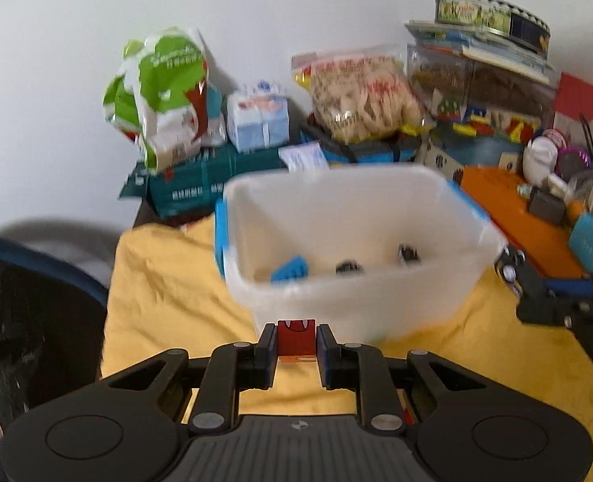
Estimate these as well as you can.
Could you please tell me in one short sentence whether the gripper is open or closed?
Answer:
The gripper is closed on a small red object.
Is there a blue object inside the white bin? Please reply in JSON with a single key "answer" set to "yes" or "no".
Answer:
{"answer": "yes"}
Of the yellow cloth at pixel 167,299 and the spot at pixel 296,335, which has the smaller depth?
Answer:
the spot at pixel 296,335
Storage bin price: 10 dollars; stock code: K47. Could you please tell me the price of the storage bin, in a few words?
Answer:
10 dollars
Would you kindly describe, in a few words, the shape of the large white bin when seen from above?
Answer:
Roughly rectangular
